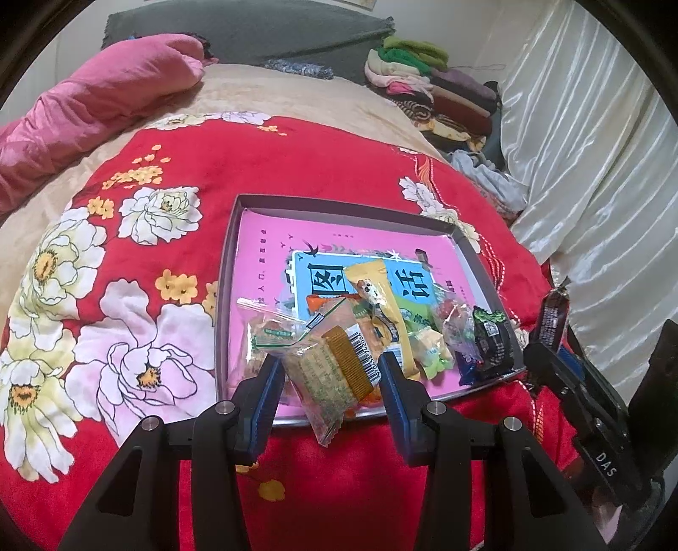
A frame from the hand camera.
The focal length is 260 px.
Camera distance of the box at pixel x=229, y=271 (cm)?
roughly 21.9 centimeters

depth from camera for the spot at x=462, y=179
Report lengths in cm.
roughly 59.1 centimeters

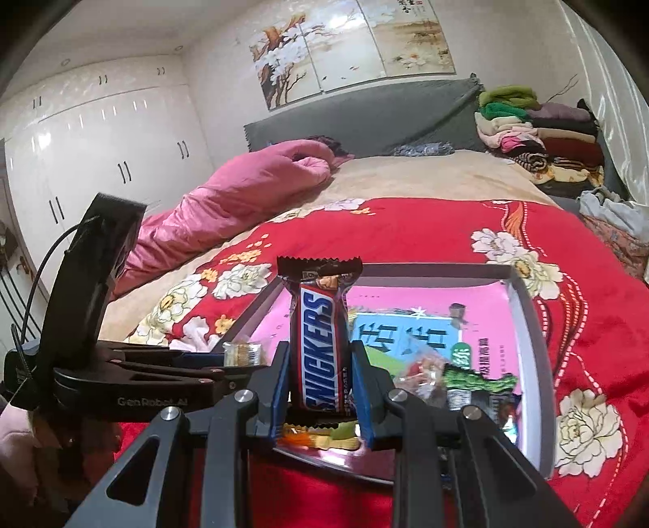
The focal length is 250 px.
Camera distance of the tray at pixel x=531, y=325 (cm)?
roughly 16.1 centimeters

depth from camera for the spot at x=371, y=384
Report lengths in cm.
roughly 8.5 centimeters

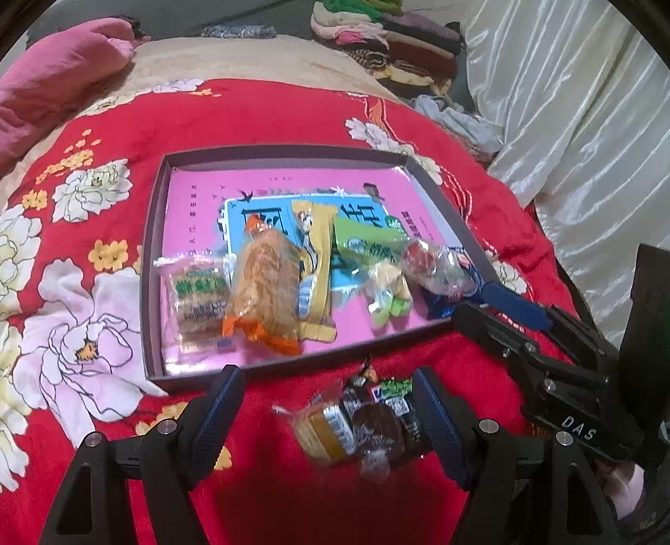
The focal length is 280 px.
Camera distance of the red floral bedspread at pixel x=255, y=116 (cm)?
roughly 38.1 centimeters

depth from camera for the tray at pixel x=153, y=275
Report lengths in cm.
roughly 17.2 centimeters

